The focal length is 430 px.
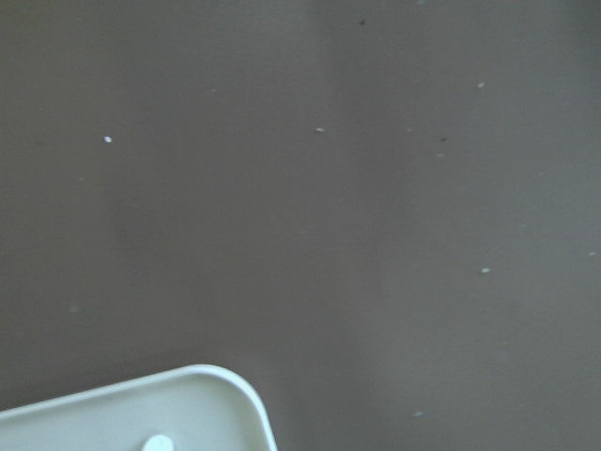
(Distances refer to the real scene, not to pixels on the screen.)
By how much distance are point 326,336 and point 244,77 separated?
145 mm

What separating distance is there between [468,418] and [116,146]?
0.238m

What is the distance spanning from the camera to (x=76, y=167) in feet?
0.776

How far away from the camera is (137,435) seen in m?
0.239

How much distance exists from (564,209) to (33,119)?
28.7 centimetres

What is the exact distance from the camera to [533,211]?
8.85 inches

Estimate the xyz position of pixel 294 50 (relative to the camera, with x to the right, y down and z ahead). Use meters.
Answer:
(-0.004, -0.091, 0.228)

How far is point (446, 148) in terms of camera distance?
0.226 meters

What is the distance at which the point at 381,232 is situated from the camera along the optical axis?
22.9cm

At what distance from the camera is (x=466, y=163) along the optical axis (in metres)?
0.226

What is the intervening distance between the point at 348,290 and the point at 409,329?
0.038m

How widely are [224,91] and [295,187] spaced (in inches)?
2.48

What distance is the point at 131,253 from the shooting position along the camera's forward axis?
0.237 m

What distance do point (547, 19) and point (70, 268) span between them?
284 millimetres

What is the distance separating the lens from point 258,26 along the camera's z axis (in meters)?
0.228

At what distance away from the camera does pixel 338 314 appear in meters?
0.232

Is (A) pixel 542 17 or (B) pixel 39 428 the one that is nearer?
(A) pixel 542 17

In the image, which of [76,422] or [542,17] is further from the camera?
[76,422]

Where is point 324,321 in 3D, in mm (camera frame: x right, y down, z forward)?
(12, 52, 233)

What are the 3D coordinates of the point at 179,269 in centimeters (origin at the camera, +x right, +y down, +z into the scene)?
(-6.6, 2.5, 23.6)
